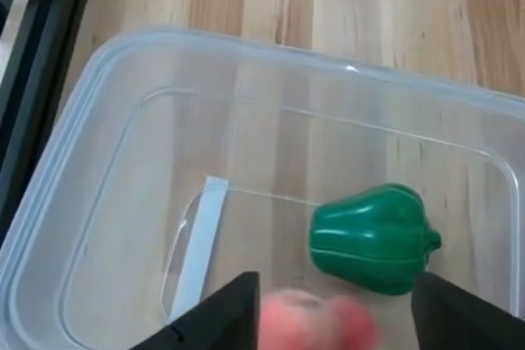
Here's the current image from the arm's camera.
Query: Which vertical image direction should the gripper follow to line up with the tupperware @ (68, 203)?
Result: up
Query: In terms of the image's left and right, which way does the pink fruit @ (303, 338) go to reach the tupperware @ (68, 203)?
Result: left
Query: Ignoring horizontal offset, is the tupperware @ (68, 203) down or up from the pink fruit @ (303, 338) in the frame?
Result: up
